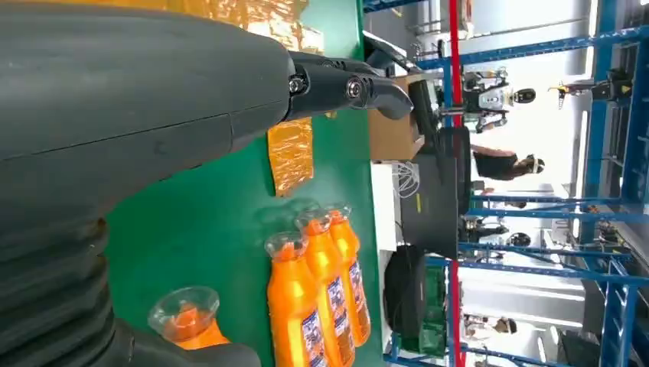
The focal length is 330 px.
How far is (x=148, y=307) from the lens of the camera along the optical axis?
0.300 metres

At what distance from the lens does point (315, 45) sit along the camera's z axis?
1.931 feet

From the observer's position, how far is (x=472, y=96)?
334.1 centimetres

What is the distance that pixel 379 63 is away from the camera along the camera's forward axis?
2.992ft

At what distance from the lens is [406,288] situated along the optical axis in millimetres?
998

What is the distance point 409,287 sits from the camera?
0.997 metres

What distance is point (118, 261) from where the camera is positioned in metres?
0.273
